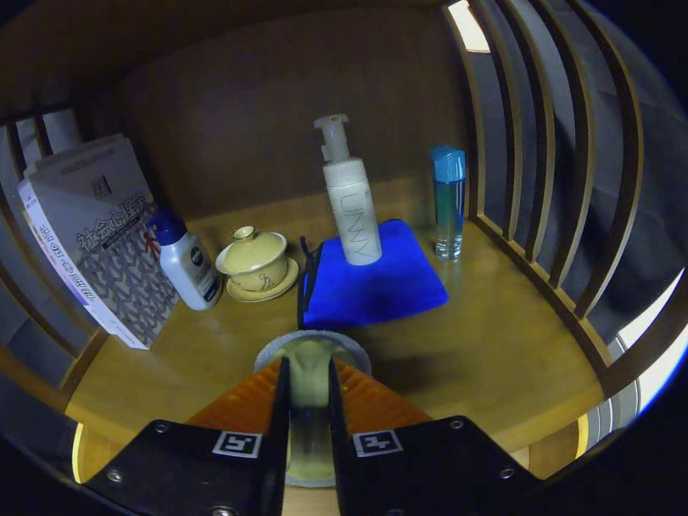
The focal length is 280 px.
With pixel x growing to the right, is the x of the book minus the x of the white pump bottle at (351, 216) negative or positive?
negative
Does a push to the left in the image carry the white pump bottle at (351, 216) toward or away from the book?
toward
